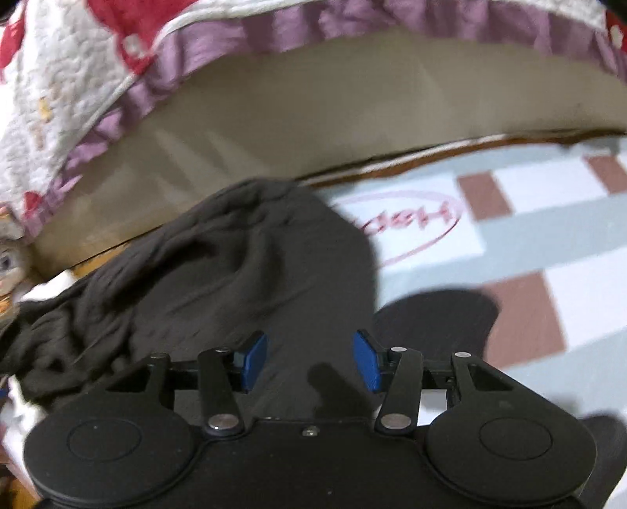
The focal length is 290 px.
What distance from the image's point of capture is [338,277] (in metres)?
0.253

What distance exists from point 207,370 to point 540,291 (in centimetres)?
23.6

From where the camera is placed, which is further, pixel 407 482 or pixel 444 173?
pixel 444 173

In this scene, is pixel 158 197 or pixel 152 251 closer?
pixel 152 251

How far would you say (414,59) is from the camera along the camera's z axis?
213 mm

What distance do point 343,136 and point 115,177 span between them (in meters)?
0.356

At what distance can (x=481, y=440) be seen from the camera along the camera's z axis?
47mm

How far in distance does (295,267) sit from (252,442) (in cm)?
22.2

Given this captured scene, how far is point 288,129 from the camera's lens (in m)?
0.307

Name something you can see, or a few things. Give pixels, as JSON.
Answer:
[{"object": "quilt", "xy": [75, 78]}]

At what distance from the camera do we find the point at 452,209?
249mm

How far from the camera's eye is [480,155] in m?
0.265

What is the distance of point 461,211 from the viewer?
244 mm

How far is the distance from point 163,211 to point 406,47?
1.403 ft

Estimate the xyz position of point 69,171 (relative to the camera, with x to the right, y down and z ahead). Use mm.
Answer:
(-384, -168, 327)

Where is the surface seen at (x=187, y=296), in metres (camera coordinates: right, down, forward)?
(-0.129, 0.020, 0.286)

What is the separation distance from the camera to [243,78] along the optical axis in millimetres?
250
